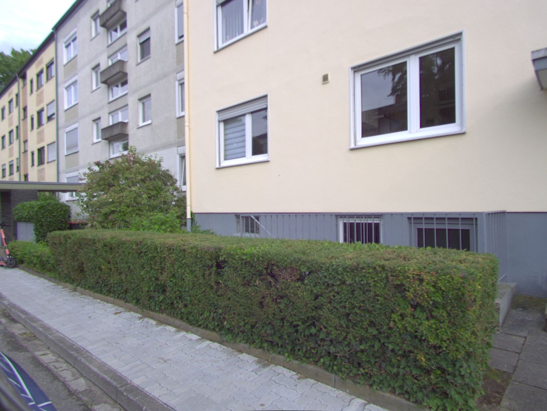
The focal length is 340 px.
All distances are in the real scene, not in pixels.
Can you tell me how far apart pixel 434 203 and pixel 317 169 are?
85.8 inches

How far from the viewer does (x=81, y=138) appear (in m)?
20.0

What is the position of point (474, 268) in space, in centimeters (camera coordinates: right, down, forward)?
(454, 136, 750)

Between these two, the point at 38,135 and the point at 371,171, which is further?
the point at 38,135

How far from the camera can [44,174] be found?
2505 cm

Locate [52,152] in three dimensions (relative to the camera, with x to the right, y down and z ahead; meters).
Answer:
(-15.12, -3.54, 24.05)

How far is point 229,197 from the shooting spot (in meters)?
7.96

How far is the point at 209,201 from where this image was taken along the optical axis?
27.9 ft

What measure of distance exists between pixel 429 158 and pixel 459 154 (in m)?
0.40

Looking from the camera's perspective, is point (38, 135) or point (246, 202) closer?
point (246, 202)

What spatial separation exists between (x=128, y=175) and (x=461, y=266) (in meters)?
8.49

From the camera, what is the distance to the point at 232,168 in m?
7.89

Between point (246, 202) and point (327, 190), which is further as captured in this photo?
point (246, 202)

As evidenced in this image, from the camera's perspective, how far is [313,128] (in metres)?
6.34

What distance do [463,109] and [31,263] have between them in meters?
9.42

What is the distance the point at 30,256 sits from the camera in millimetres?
8776

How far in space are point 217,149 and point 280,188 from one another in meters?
2.27

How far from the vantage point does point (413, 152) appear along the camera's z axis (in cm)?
506

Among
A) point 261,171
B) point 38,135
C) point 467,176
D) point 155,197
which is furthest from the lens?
point 38,135

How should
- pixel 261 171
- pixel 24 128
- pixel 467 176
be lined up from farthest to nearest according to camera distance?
pixel 24 128, pixel 261 171, pixel 467 176

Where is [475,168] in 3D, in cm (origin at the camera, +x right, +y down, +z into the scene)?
(272, -49, 447)

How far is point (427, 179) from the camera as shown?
16.1 feet

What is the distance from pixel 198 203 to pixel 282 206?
292cm
